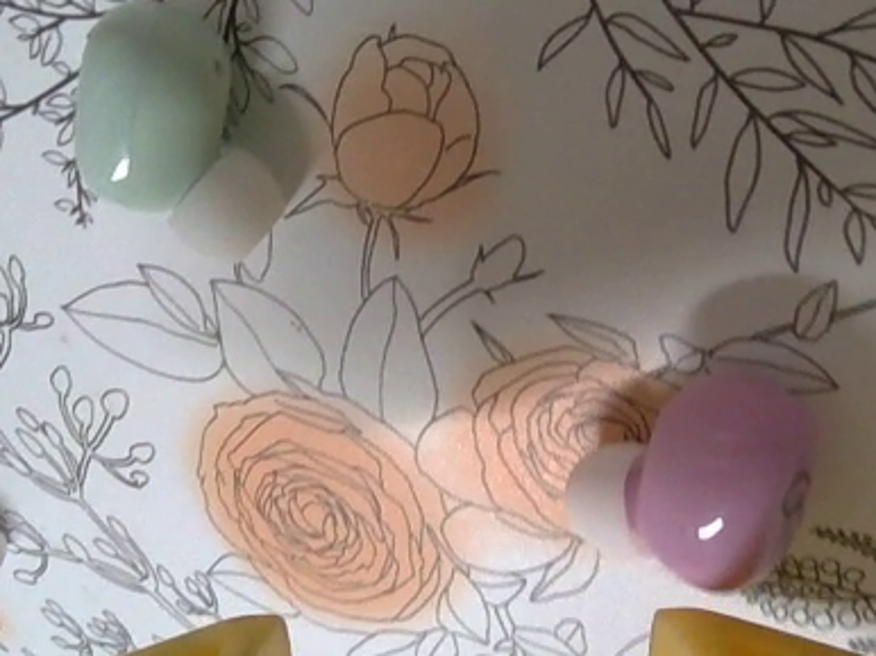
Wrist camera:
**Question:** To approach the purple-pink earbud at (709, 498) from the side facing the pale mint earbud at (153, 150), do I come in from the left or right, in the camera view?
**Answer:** left

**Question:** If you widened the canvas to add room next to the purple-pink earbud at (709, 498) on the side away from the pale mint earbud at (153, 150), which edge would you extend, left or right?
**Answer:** right

